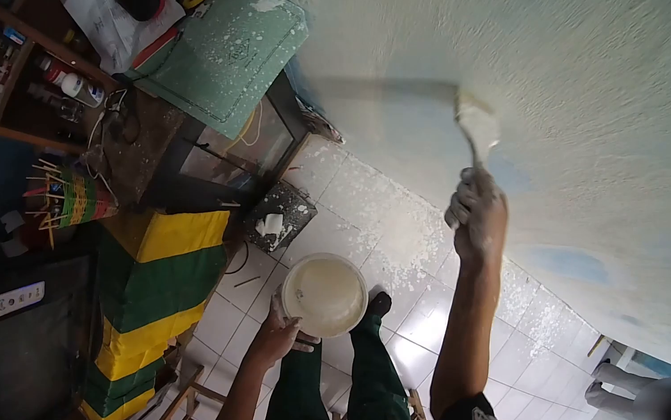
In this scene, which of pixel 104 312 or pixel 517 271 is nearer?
pixel 104 312

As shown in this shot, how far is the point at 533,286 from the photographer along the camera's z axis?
1058 mm

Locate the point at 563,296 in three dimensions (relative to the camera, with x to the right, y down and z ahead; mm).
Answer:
(1203, 464, 1017)

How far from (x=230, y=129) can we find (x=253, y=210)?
546 mm

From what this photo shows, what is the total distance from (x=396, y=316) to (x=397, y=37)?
3.442ft

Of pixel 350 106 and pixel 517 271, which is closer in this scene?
pixel 350 106

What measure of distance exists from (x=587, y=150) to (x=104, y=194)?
0.742 meters

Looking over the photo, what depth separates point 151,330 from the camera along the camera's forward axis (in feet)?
1.836

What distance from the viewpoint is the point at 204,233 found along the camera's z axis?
62.1 centimetres

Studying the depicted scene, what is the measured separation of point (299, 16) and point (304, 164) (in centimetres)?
76.2

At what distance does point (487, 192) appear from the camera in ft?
0.845

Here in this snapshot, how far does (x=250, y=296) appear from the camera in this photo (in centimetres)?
108.9

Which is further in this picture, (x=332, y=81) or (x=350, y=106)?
(x=350, y=106)

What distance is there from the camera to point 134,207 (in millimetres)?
338

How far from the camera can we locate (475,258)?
0.873 ft

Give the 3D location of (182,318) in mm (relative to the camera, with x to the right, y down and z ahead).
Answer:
(-462, 331, 688)

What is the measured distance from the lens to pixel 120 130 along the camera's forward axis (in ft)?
1.077

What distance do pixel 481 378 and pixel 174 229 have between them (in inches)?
23.26

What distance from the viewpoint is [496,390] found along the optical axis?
42.01 inches

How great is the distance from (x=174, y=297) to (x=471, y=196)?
0.702 meters

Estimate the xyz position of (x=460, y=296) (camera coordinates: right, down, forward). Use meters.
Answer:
(0.150, 0.105, 0.294)
